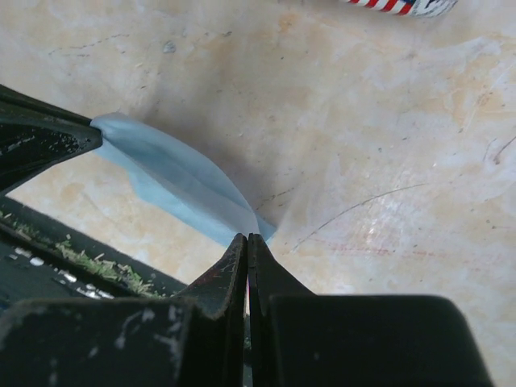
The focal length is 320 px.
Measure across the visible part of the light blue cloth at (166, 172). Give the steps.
True span ≈ 12.8 cm
Edge pixels: (102, 136), (272, 233)
Span in the image = √((272 − 102)² + (233 − 136)²) = 196 px
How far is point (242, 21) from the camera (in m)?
0.21
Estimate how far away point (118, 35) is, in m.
0.23
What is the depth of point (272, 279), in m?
0.09
